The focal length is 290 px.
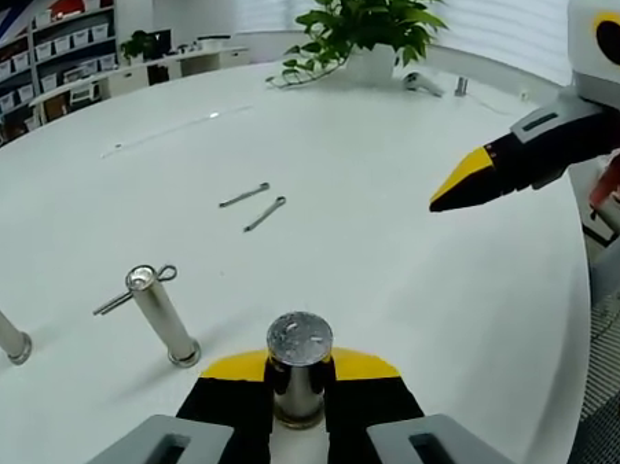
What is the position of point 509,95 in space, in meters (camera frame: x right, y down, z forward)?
(1.051, -0.698, 1.133)

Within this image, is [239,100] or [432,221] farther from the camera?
[239,100]

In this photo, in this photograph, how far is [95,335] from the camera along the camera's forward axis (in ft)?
0.44

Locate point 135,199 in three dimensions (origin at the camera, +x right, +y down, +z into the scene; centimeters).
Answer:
(-17.2, -3.1, 24.9)

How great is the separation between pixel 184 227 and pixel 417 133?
37.3cm

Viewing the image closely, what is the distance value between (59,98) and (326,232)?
15.734 ft

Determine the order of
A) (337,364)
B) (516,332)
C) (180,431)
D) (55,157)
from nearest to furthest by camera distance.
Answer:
1. (180,431)
2. (337,364)
3. (516,332)
4. (55,157)

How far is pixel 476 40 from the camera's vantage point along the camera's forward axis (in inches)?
62.88

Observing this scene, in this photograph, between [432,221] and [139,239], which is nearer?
[139,239]

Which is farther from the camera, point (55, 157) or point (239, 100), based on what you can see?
point (239, 100)

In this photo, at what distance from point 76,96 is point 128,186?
4.37 meters

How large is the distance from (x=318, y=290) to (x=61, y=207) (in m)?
0.29

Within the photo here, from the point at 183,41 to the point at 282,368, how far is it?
18.769ft

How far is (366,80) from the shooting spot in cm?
71.0

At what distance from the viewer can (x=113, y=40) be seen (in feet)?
9.99

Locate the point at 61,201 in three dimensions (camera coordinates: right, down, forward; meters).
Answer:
(-0.289, -0.034, 0.246)

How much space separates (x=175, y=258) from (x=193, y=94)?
1.989 feet

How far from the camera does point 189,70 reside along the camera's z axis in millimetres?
3070

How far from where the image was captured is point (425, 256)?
20.5 centimetres

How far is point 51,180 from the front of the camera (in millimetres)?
287

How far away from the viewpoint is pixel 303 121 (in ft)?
1.43

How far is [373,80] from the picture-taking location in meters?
0.72

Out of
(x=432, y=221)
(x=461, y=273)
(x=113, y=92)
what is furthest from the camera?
(x=113, y=92)
